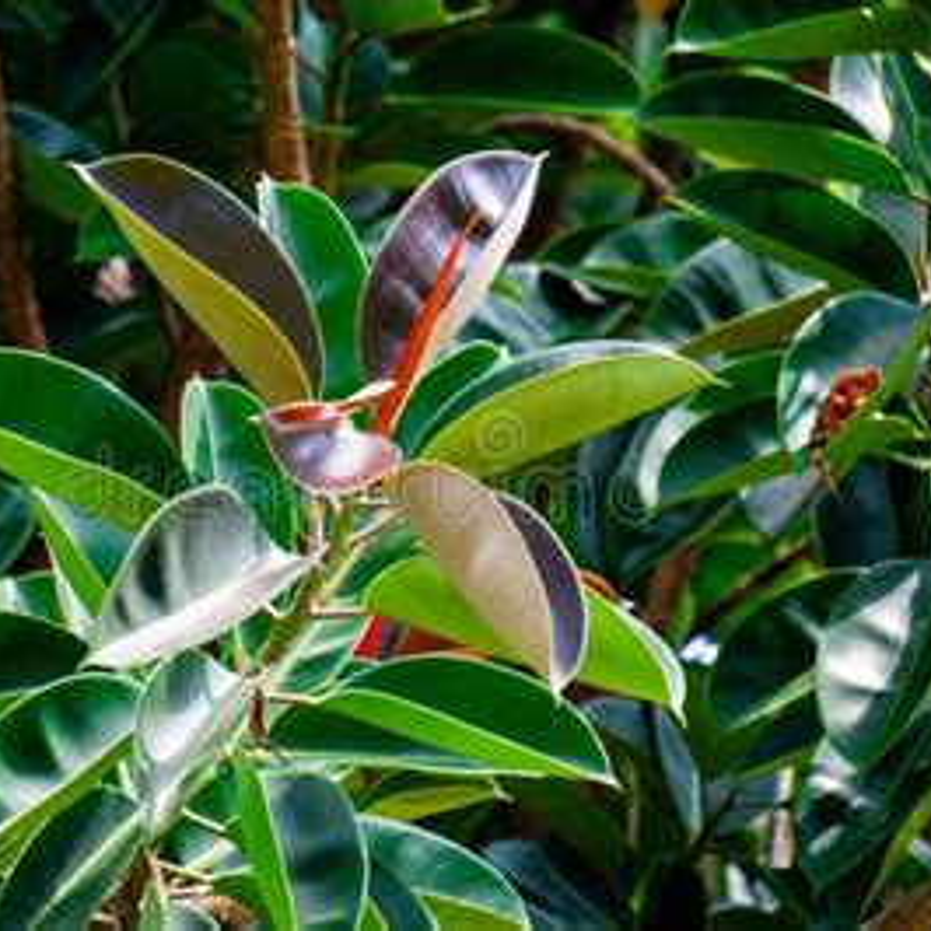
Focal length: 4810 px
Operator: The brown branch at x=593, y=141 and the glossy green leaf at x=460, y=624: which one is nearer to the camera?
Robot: glossy green leaf
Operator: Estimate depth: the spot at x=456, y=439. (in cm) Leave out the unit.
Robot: 269.5
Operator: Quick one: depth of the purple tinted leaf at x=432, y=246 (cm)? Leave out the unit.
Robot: 275.7
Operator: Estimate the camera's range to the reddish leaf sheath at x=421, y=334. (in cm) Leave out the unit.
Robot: 263.9
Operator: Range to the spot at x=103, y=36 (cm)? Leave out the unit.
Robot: 397.1
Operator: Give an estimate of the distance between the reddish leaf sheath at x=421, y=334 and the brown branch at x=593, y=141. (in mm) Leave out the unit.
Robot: 1458
